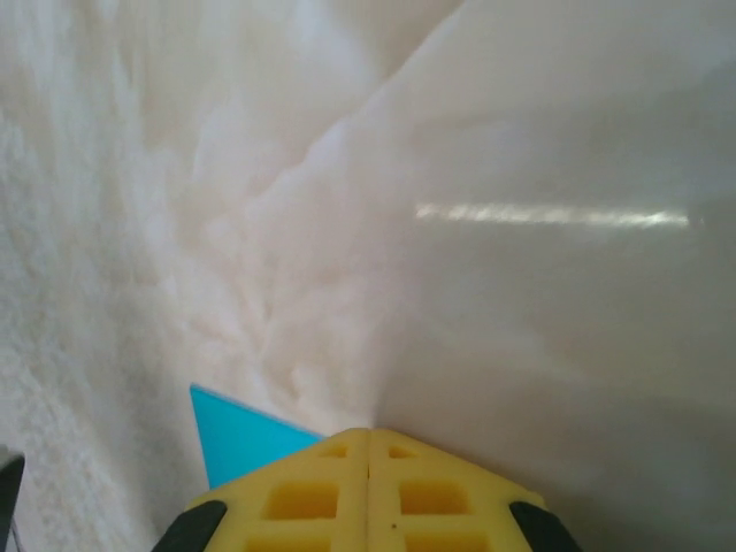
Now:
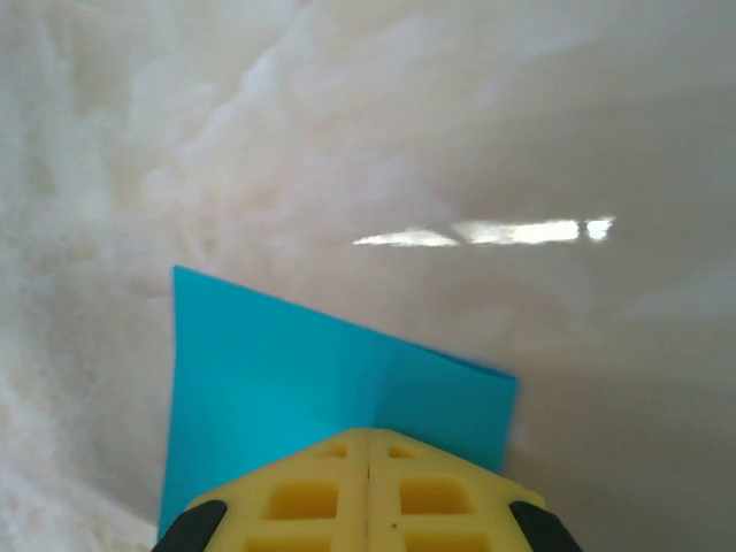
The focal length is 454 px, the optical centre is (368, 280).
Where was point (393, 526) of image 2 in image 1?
on the gripper
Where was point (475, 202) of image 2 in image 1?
[566, 341]
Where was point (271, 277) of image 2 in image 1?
[328, 355]
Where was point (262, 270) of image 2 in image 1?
[319, 346]
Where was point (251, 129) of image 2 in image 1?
[317, 200]
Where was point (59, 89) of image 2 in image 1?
[130, 117]
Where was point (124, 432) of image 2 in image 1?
[176, 453]
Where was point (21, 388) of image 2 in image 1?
[88, 383]
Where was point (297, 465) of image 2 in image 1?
on the gripper
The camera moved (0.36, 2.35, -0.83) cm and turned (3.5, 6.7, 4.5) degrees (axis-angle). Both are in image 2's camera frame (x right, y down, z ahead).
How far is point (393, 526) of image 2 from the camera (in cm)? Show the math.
Match in image 1: it moves with the camera, so can't triangulate
Depth by eye ≈ 5.8 cm
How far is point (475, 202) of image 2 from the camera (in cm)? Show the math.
Match in image 1: (566, 341)
Lens distortion: small
With the camera's turn undone = (566, 341) rotated by (-3.5, -6.7, -4.5) degrees = (512, 353)
Disparity in y = 353 − 202 = 151 px
Pixels from centre = 353 − 280 = 73 px
Depth = (focal length × move down − pixels from centre × move ahead) / disparity = (454 × 2.35 − 73 × (-0.83)) / 151 = (1066.9 − (-60.59)) / 151 = 1127.49 / 151 = 7.5 cm
